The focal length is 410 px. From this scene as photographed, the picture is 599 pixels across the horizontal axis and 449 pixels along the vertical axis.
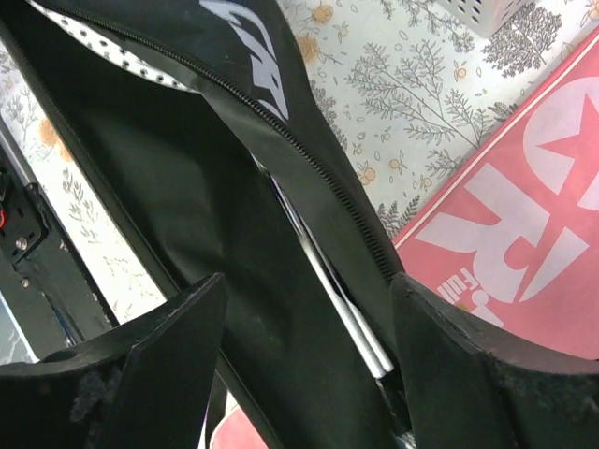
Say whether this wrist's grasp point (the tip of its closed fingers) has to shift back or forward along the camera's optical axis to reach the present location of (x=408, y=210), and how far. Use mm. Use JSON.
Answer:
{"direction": "forward", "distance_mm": 215}

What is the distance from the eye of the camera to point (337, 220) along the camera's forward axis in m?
0.173

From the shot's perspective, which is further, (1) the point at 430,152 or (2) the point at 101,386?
(1) the point at 430,152

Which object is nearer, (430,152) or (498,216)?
(498,216)

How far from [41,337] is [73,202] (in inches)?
6.75

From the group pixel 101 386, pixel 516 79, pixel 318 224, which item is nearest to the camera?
pixel 101 386

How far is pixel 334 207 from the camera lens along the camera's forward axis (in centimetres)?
17.0

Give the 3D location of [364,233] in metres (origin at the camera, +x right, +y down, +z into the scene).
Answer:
(0.028, 0.004, 0.172)

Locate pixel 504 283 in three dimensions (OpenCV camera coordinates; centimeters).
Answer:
(16.7, 4.8, 32.4)

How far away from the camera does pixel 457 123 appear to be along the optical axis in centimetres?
35.1

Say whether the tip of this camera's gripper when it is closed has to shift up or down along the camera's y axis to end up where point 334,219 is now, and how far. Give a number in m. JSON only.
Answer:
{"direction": "up", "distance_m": 0.022}

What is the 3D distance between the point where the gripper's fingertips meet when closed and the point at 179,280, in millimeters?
120

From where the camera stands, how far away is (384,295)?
0.184m

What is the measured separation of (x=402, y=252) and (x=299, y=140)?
21.9cm

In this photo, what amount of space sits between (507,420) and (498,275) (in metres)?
0.297

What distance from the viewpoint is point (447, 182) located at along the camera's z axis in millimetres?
345

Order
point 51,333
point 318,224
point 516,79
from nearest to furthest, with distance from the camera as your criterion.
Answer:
point 318,224 → point 516,79 → point 51,333

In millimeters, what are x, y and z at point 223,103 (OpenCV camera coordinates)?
(-30, -48, 160)

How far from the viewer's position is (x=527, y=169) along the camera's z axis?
320 mm

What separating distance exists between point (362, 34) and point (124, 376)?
383 millimetres

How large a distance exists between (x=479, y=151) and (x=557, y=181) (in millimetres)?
64

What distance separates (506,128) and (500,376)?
314mm

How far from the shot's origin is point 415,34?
1.196 ft

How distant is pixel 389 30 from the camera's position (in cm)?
37.2

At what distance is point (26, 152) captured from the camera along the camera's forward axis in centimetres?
51.8

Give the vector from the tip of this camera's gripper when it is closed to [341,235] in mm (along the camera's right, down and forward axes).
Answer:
(16, -15, 28)

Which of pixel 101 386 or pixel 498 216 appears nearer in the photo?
pixel 101 386
